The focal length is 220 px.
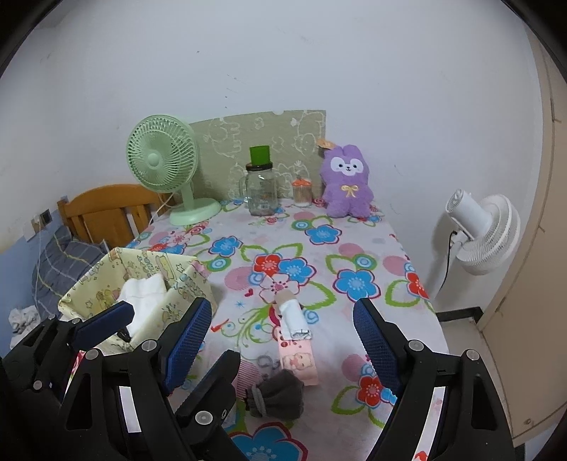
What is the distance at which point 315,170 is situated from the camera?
2.140 feet

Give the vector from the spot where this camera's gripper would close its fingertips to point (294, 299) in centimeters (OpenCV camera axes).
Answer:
(1.7, 4.4, 17.3)

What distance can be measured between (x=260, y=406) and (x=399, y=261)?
14.17 inches

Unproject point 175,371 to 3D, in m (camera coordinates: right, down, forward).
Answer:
(-0.040, 0.049, 0.065)

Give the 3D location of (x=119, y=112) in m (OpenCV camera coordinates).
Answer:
(-0.647, -0.518, 0.572)

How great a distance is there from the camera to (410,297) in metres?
0.305

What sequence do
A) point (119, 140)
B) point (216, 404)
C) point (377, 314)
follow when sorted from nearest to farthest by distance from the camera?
point (216, 404)
point (377, 314)
point (119, 140)

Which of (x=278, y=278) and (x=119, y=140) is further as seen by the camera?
(x=119, y=140)

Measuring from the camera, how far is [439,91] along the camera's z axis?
0.433m

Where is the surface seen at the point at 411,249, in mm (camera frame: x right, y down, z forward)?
(511, 24, 749)

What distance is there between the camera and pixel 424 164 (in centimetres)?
58.0

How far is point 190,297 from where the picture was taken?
0.814 ft

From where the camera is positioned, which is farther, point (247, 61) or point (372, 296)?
point (247, 61)

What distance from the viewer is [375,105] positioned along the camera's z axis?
51.5 centimetres

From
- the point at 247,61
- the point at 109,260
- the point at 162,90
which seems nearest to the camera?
the point at 109,260

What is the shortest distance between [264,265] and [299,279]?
0.247 feet

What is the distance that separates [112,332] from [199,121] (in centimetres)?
69.0

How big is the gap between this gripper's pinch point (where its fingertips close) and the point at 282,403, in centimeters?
12.0

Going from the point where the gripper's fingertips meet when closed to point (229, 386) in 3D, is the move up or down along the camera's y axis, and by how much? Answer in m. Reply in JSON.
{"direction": "down", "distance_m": 0.030}

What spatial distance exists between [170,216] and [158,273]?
39.7cm

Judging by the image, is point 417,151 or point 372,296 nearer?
point 372,296

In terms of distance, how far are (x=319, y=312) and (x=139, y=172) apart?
1.806 ft

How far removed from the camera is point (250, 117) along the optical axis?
586mm

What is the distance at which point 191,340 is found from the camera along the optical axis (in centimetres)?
8.6

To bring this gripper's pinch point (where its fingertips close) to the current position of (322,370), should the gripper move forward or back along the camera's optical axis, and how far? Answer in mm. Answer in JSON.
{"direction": "forward", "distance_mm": 95}

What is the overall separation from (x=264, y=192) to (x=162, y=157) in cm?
28.2

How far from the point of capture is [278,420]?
17.5 centimetres
